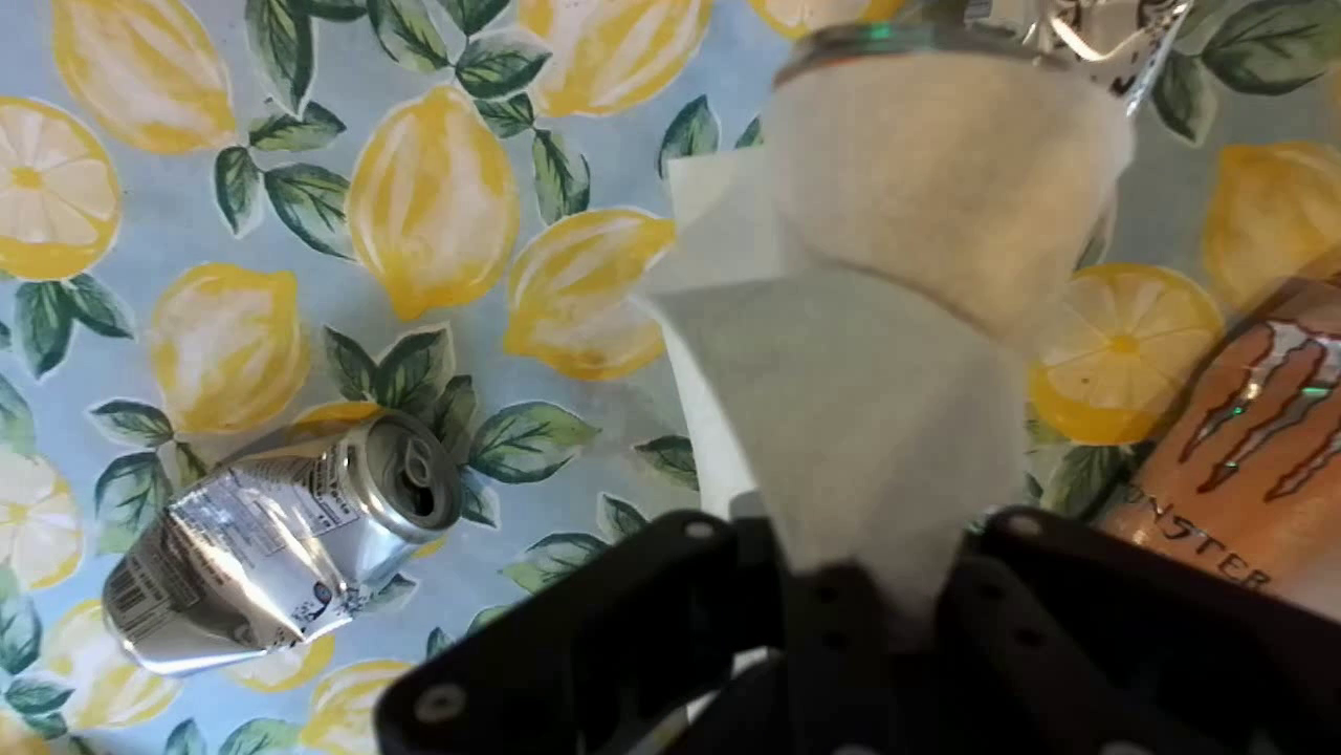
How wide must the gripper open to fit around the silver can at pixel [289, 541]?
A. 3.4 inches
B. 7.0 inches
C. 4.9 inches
A
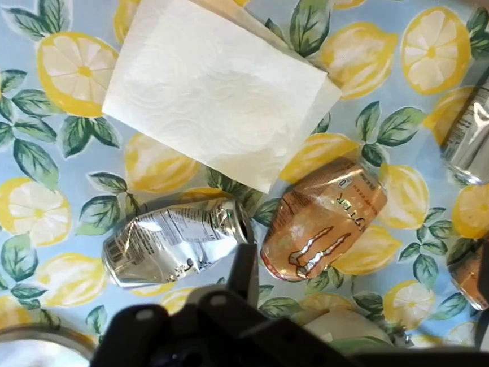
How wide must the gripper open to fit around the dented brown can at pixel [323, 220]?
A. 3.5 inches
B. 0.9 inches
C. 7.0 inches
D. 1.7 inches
A
